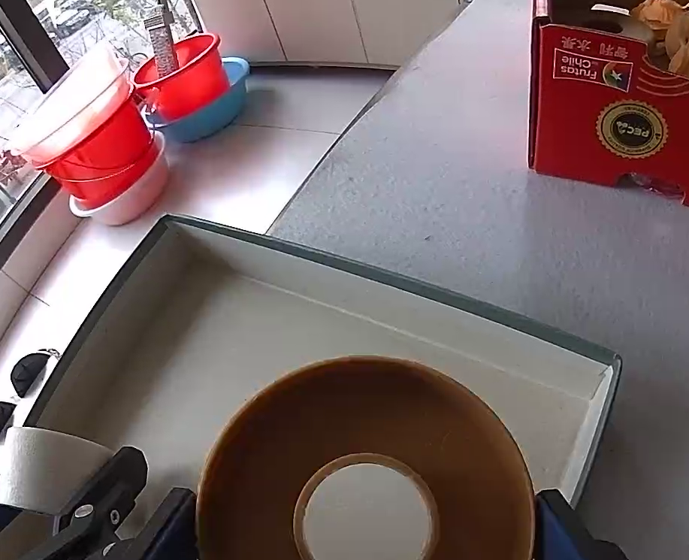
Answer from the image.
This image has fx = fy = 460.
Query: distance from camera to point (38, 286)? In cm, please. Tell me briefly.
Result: Somewhere near 117.0 cm.
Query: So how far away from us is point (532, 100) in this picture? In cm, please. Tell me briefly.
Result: Estimated at 19.0 cm.
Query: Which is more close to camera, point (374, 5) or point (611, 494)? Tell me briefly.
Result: Point (611, 494) is closer to the camera.
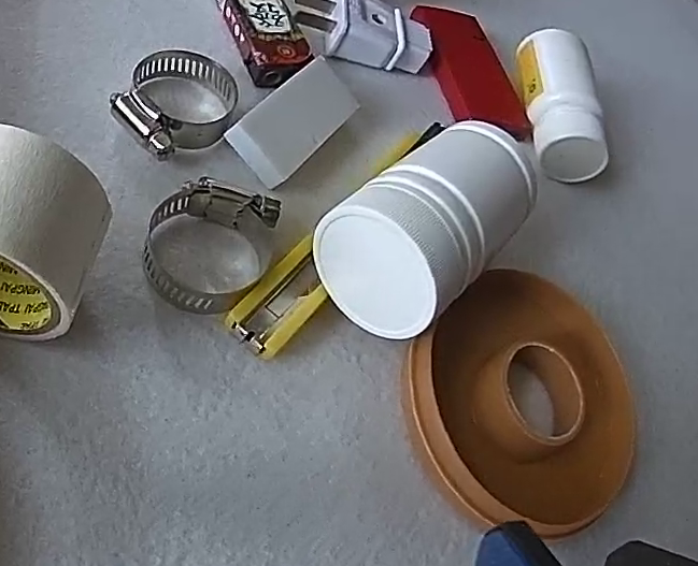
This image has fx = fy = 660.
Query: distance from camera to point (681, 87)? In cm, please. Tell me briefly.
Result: Somewhere near 38.7 cm.
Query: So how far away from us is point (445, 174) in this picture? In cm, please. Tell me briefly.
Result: Estimated at 17.3 cm.
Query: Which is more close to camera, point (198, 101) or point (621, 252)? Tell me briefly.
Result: Point (198, 101) is closer to the camera.
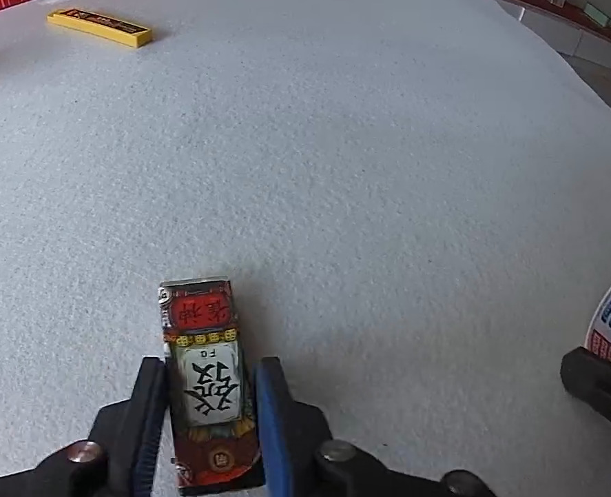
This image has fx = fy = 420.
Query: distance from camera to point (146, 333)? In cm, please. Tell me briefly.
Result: Somewhere near 12.7 cm.
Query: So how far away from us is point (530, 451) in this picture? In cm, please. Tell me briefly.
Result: Estimated at 12.8 cm.
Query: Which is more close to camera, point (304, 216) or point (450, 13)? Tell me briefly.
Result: Point (304, 216) is closer to the camera.
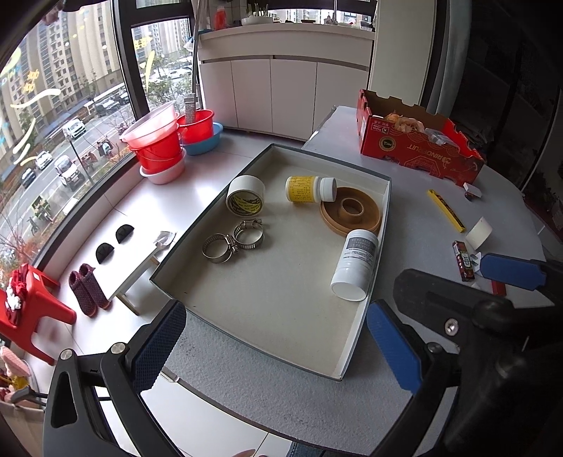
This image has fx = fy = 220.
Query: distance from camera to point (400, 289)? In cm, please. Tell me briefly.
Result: Somewhere near 7.6 cm.
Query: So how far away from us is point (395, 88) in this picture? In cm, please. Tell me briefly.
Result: Estimated at 70.4 cm.
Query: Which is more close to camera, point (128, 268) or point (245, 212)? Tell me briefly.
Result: Point (245, 212) is closer to the camera.
